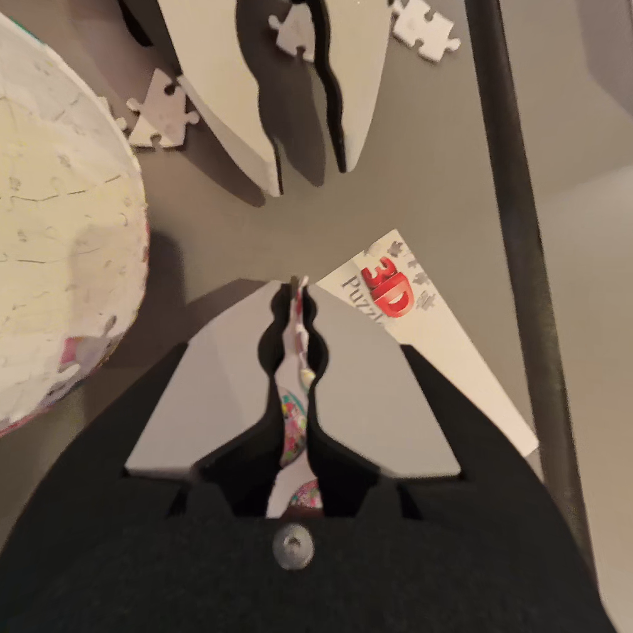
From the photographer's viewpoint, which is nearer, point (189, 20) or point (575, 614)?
point (575, 614)

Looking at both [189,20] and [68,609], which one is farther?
[189,20]

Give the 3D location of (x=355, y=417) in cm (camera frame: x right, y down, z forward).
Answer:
(0.8, 2.2, 7.4)

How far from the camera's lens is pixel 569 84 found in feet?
0.68

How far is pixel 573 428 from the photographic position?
0.672 ft

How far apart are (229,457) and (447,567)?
40 mm

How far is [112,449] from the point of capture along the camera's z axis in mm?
64

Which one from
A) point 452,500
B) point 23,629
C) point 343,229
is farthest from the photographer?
point 343,229

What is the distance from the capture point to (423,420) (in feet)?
0.24

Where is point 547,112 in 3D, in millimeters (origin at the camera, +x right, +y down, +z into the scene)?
(135, -121, 205)

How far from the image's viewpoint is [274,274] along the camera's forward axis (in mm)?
174

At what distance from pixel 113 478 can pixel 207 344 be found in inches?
1.56

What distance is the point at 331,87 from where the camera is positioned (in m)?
0.13

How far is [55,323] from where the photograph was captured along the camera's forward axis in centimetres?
11.8

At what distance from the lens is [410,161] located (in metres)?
0.19

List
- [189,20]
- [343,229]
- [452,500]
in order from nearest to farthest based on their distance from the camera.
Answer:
[452,500] → [189,20] → [343,229]

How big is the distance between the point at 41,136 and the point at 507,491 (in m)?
0.17

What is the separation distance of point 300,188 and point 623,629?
314mm

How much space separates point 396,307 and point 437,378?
10.3cm

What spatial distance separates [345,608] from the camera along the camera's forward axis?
1.72 inches

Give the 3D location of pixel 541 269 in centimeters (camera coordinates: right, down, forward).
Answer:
(13.0, -2.8, 20.3)

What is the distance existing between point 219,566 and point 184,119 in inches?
7.35
